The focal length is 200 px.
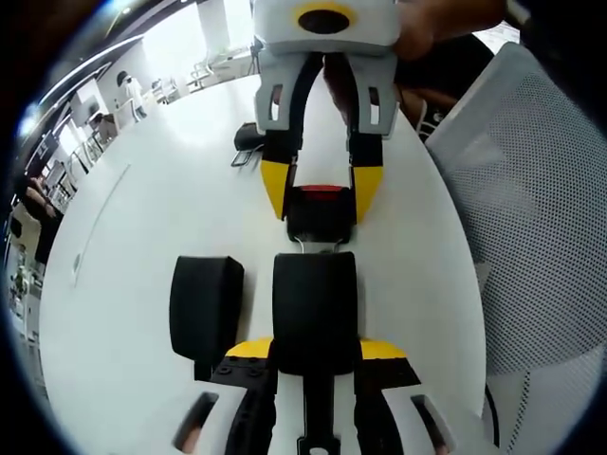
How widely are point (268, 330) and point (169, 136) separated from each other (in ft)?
1.33

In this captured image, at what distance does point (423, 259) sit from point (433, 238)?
0.03 meters

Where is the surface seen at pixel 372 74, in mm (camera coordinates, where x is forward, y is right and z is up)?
(94, 39, 111)

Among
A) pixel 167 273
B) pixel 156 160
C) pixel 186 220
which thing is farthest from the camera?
pixel 156 160

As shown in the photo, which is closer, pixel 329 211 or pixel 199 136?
pixel 329 211

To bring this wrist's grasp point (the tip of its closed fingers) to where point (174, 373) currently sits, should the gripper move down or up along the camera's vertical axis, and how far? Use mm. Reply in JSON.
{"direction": "down", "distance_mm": 47}

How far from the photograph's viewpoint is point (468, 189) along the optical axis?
17.2 centimetres

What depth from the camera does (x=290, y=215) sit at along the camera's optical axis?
5.70 inches

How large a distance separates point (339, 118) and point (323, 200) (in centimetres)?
18.5

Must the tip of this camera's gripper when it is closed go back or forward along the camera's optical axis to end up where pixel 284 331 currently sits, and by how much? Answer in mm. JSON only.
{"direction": "back", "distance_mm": 21}

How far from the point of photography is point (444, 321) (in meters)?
0.12

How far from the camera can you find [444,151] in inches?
7.85

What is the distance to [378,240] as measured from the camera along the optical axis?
6.09 inches

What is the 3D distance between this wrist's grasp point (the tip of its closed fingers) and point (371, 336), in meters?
0.04

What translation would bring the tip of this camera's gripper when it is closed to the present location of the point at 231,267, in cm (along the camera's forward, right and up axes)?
(0.7, -5.6, 4.2)

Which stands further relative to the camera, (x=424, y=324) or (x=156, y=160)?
(x=156, y=160)

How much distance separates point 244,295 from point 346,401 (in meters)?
0.10

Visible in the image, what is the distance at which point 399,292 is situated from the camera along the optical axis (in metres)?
0.13

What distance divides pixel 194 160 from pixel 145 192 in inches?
3.49

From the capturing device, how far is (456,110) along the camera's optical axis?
0.532ft

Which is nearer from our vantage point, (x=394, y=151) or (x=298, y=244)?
(x=298, y=244)

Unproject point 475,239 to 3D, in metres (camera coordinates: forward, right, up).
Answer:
(0.158, 0.168, 0.003)

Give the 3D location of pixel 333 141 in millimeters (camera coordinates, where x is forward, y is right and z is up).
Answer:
(220, 25, 121)

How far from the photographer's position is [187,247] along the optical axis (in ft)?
0.52

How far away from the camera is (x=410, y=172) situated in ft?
0.63

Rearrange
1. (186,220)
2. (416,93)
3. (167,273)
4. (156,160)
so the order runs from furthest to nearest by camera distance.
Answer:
1. (416,93)
2. (156,160)
3. (186,220)
4. (167,273)

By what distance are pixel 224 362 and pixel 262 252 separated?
94 millimetres
